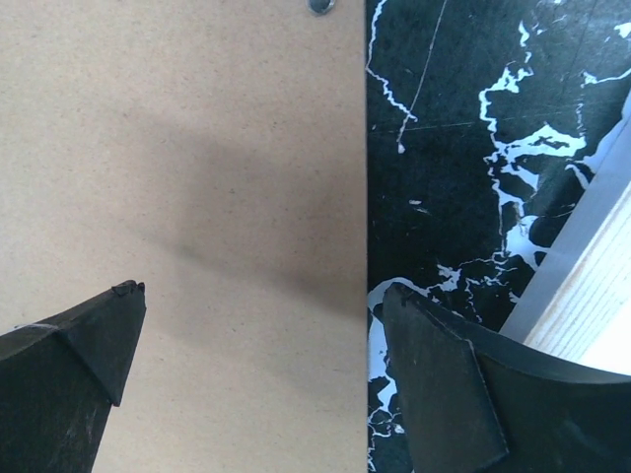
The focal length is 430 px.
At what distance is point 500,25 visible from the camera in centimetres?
11.1

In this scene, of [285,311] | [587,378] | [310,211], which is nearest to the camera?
[587,378]

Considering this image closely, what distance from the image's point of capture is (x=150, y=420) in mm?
224

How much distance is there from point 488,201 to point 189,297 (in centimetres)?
12.3

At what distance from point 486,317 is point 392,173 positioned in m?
0.06

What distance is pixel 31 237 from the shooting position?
195 millimetres

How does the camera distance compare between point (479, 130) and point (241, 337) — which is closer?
point (479, 130)

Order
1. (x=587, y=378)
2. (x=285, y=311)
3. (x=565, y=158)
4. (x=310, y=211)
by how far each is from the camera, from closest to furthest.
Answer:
(x=587, y=378), (x=565, y=158), (x=310, y=211), (x=285, y=311)

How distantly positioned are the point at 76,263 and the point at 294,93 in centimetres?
13.4

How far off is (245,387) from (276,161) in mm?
111

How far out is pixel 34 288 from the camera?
8.26 inches

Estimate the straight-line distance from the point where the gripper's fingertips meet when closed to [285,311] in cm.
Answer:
2.9

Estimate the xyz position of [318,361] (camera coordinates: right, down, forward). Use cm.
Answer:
(0.1, 5.2, 17.9)

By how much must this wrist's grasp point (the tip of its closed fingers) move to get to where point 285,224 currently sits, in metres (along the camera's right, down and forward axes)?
(0.008, -0.024, 0.008)

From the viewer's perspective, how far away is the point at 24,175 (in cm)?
18.0

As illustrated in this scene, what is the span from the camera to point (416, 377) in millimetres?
116

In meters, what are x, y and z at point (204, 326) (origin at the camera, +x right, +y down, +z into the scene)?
(-0.050, 0.040, 0.187)

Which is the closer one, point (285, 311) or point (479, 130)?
point (479, 130)

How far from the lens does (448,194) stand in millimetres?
133

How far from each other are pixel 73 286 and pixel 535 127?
202 mm

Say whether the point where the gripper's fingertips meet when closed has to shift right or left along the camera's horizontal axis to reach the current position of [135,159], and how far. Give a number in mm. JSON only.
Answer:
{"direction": "left", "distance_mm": 51}

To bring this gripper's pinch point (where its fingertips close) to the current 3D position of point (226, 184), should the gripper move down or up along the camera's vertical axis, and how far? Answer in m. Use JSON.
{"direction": "up", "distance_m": 0.038}

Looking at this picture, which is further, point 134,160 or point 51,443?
point 134,160

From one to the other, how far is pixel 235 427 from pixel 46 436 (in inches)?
5.43

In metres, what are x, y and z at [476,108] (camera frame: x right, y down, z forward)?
(0.044, -0.035, 0.120)

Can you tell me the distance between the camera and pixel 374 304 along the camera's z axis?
0.16m

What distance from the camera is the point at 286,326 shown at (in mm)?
176
